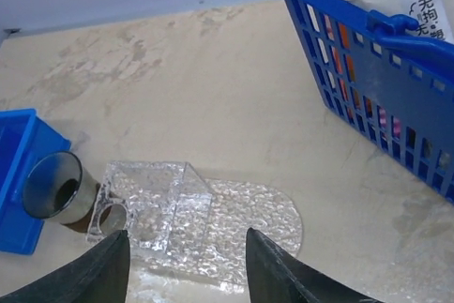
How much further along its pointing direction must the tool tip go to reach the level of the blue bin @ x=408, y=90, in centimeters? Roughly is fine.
14 cm more.
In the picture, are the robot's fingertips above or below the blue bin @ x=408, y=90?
The robot's fingertips appear below the blue bin @ x=408, y=90 in the picture.
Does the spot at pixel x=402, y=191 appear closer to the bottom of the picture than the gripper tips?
No.
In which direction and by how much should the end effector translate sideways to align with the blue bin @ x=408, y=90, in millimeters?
155 mm to the right, more or less.
